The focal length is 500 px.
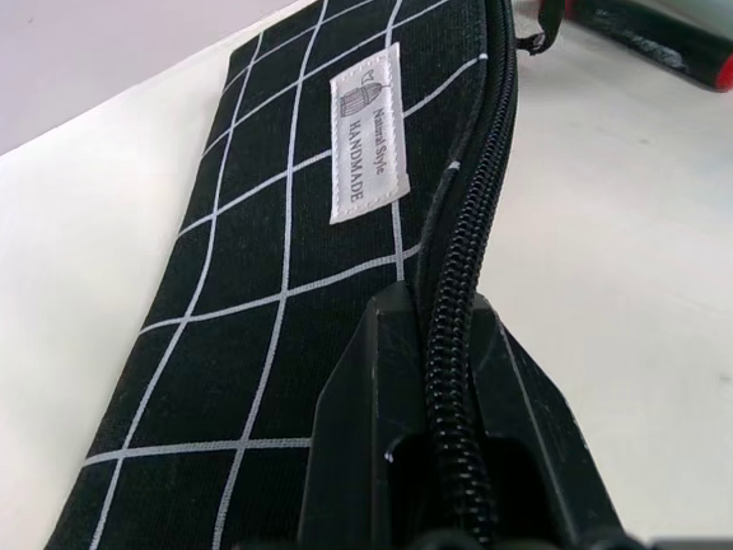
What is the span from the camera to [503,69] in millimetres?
103

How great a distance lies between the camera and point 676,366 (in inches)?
5.19

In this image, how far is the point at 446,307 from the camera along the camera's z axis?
71 millimetres

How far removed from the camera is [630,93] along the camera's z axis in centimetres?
20.9

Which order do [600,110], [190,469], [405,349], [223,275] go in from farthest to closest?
[600,110]
[223,275]
[190,469]
[405,349]

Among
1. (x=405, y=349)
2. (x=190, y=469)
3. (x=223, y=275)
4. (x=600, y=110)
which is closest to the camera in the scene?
(x=405, y=349)

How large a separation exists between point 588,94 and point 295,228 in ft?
0.49

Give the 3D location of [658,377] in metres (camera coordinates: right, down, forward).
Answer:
(0.078, 0.027, 0.130)

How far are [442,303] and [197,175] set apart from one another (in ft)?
0.52

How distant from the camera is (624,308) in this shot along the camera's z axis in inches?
5.68

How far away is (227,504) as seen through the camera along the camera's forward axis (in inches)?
4.12

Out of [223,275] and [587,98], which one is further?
[587,98]

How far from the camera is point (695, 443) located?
0.392ft

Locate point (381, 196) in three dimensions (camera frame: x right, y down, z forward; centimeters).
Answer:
(0.4, -1.9, 12.3)

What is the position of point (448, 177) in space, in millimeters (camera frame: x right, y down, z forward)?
(15, -17, 88)

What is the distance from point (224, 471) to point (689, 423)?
0.370ft

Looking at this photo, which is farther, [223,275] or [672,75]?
[672,75]

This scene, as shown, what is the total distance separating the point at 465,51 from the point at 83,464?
0.14 m

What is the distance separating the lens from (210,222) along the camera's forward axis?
173mm

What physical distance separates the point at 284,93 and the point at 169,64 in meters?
0.13

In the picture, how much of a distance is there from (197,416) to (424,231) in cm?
7.4

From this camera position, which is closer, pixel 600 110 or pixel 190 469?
pixel 190 469

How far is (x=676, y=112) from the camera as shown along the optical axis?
0.20 m
